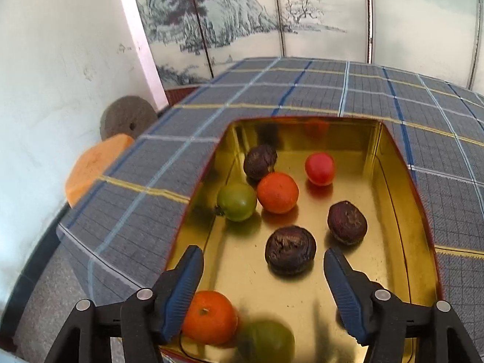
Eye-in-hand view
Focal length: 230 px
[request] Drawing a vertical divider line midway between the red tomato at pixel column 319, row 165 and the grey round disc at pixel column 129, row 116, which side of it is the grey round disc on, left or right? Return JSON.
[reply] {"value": "left"}
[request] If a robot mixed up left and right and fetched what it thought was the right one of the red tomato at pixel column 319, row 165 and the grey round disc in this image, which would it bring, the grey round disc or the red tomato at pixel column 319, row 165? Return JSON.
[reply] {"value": "the grey round disc"}
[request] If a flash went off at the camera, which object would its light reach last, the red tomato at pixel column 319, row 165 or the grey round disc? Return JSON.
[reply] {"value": "the grey round disc"}
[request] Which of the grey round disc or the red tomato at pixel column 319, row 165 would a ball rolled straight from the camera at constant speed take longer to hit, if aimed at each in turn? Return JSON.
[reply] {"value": "the grey round disc"}
